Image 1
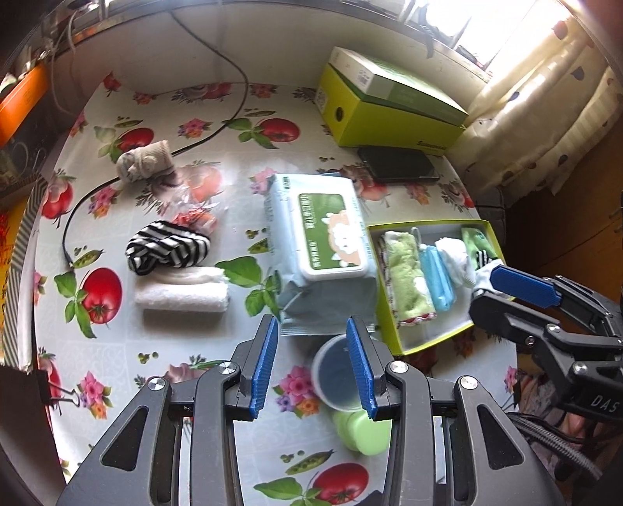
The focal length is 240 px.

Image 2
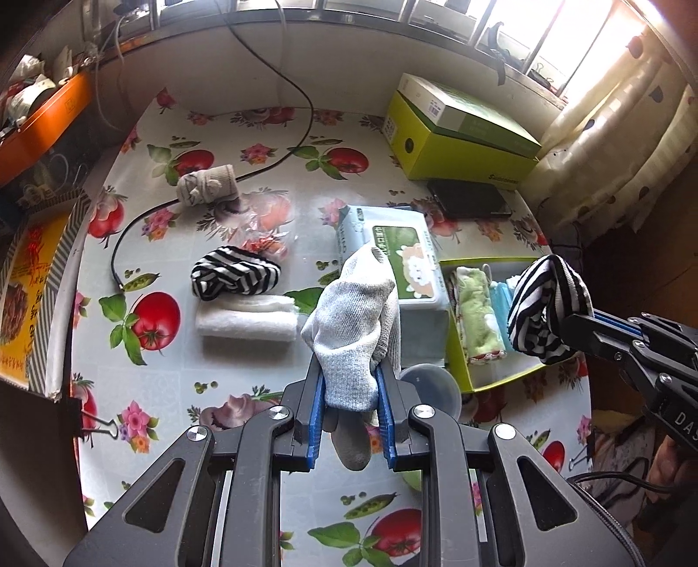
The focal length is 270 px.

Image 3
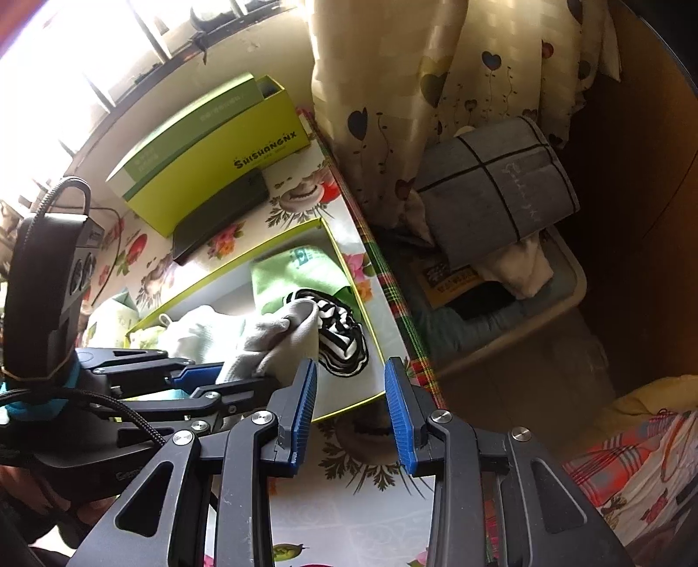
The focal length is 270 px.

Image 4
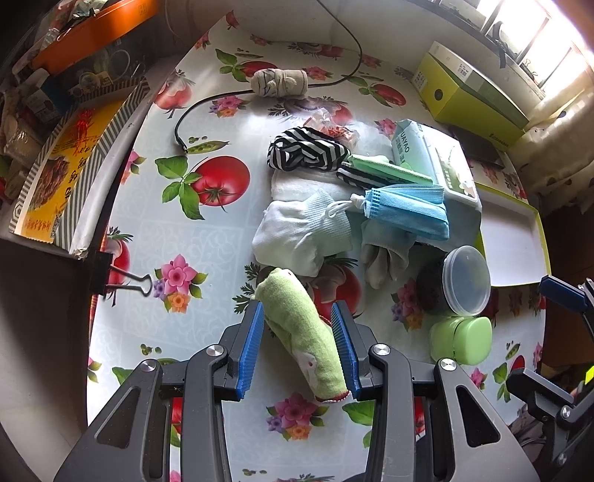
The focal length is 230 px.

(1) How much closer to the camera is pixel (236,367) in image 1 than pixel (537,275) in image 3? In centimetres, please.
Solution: 33.7 cm
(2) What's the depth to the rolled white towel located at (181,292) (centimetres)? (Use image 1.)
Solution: 20.5 cm
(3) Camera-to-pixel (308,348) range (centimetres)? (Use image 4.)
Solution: 15.1 cm
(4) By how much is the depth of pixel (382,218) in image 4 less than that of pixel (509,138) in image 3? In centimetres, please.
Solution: 21.8 cm
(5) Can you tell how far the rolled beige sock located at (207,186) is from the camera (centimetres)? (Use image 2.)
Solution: 27.8 cm
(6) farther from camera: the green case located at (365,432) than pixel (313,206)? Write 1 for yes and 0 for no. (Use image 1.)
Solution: 0
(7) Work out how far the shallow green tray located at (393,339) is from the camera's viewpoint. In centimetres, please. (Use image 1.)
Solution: 23.5 cm
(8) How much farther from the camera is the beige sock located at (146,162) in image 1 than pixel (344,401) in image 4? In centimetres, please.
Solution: 4.5 cm
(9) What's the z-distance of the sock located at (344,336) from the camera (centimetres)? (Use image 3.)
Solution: 18.1 cm
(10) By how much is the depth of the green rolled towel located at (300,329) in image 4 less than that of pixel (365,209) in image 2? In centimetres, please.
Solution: 11.9 cm
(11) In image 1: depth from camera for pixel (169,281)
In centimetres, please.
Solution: 20.7 cm
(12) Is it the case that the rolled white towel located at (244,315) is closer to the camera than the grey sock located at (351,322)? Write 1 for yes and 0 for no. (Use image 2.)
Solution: 0
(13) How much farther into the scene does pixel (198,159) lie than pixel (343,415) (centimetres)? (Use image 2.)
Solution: 23.8 cm
